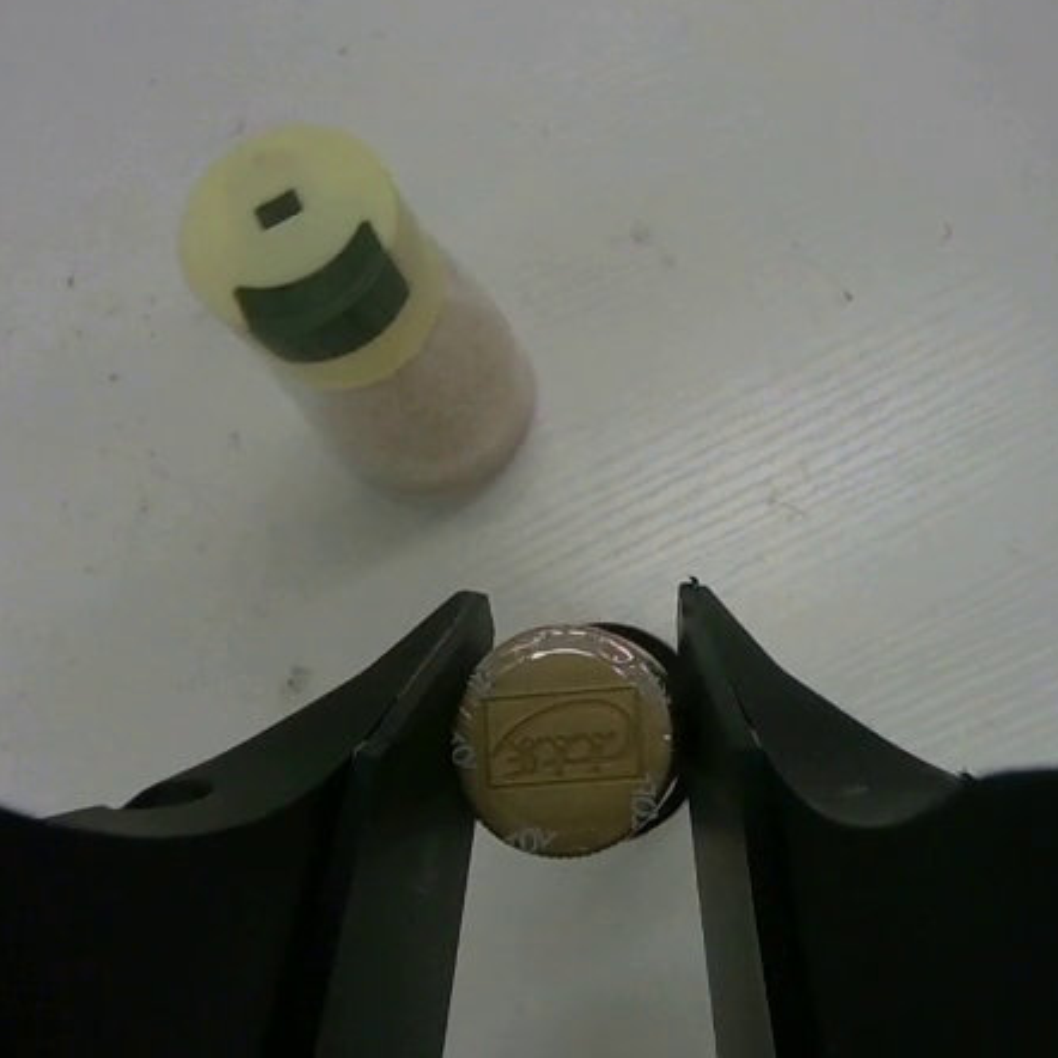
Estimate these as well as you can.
Could you tell me whether the tan cap at (566,721) would fit into a gap 0.01 m wide? True or false? False.
Depth to the tan cap at (566,721), please. ~0.111 m.
